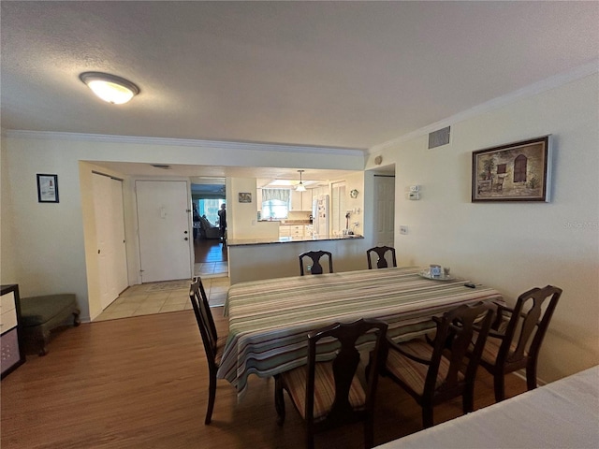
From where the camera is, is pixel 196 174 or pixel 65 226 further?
pixel 196 174

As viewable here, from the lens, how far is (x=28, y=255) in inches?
119

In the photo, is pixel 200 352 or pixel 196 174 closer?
pixel 200 352

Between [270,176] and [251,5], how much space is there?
3.71 meters

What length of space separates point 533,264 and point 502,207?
20.6 inches

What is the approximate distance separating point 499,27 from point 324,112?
1.40 metres

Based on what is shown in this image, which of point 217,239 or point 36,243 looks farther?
point 217,239

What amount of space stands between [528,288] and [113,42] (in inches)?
132

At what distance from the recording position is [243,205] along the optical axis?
5.55 m

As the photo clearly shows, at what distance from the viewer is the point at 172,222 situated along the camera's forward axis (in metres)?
4.93

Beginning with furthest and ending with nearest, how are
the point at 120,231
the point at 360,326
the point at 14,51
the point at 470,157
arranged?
the point at 120,231
the point at 470,157
the point at 14,51
the point at 360,326

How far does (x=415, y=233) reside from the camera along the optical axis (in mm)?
3305

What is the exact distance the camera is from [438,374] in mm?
1540

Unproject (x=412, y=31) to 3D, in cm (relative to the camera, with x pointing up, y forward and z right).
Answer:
(101, 133, 59)

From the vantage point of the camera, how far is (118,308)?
372 centimetres

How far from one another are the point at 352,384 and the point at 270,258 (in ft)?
8.48

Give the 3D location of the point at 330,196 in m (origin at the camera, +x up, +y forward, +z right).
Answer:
(0.65, 5.90, 0.73)

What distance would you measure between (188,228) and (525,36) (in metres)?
5.14

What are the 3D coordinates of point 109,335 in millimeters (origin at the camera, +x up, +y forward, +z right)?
(-1290, 2936, -2216)

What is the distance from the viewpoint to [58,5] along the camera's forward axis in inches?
44.6

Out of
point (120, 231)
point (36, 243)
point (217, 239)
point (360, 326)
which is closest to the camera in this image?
point (360, 326)

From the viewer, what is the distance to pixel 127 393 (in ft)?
6.61

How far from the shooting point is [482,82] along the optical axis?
1930mm
